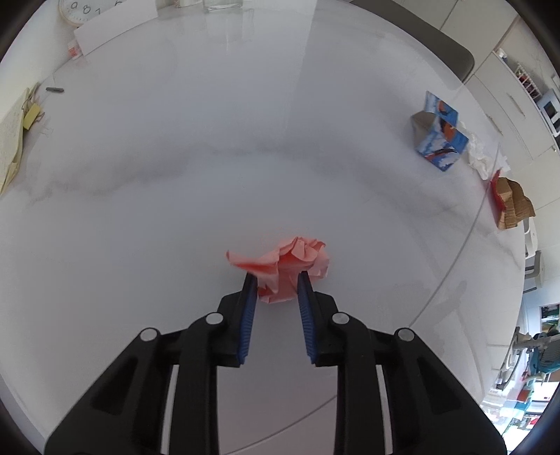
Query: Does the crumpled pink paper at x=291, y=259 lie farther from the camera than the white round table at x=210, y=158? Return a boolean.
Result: false
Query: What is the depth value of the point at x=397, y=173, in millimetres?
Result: 165 mm
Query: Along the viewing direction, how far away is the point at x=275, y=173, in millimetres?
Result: 151 mm
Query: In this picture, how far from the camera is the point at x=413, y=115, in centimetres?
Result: 19.0 cm
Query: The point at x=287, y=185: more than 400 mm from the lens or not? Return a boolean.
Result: false
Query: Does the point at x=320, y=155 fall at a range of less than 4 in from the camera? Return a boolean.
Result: false
